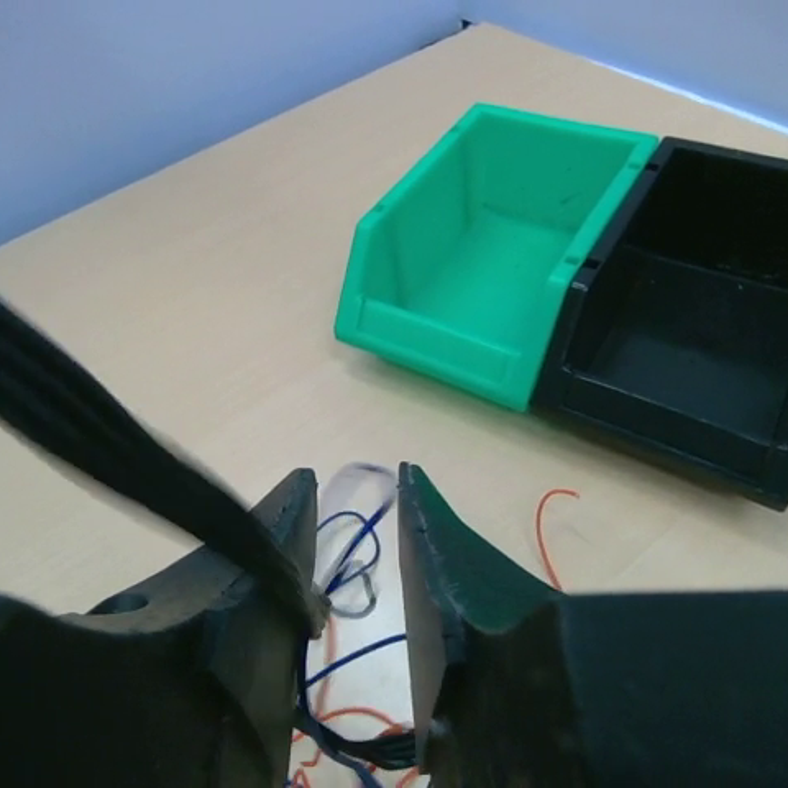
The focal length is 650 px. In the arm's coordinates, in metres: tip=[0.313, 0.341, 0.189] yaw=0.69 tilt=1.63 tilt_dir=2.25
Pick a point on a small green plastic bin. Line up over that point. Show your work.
Small green plastic bin: at (468, 253)
Where the gripper would land: (416, 714)
Offset right in the picture ≈ 0.051 m
Offset up in the picture ≈ 0.287 m
Picture right, in the arm's axes = (cos(yaw), sin(yaw)) = (cos(0.69), sin(0.69)) = (0.771, 0.637)
Picture up, in the arm's axes = (-sin(yaw), cos(yaw)) = (-0.637, 0.771)
Move = offset right × picture right + offset up × picture up = 0.051 × (0.771, 0.637) + 0.287 × (-0.637, 0.771) = (-0.143, 0.254) m
New position = tip + move = (0.313, 0.341) + (-0.143, 0.254) = (0.170, 0.595) m
Length of the move = √((-0.143)² + 0.254²) = 0.291 m
Lined up before the move (within 0.02 m)? 0.291 ≥ 0.02, so no
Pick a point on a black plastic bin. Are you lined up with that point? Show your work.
Black plastic bin: at (710, 343)
Where the gripper would land: (416, 714)
Offset right in the picture ≈ 0.178 m
Offset up in the picture ≈ 0.185 m
Picture right, in the arm's axes = (cos(yaw), sin(yaw)) = (cos(0.69), sin(0.69)) = (0.771, 0.637)
Picture up, in the arm's axes = (-sin(yaw), cos(yaw)) = (-0.637, 0.771)
Move = offset right × picture right + offset up × picture up = 0.178 × (0.771, 0.637) + 0.185 × (-0.637, 0.771) = (0.019, 0.256) m
New position = tip + move = (0.313, 0.341) + (0.019, 0.256) = (0.332, 0.597) m
Length of the move = √(0.019² + 0.256²) = 0.257 m
Lined up (within 0.02 m)? 0.257 ≥ 0.02, so no
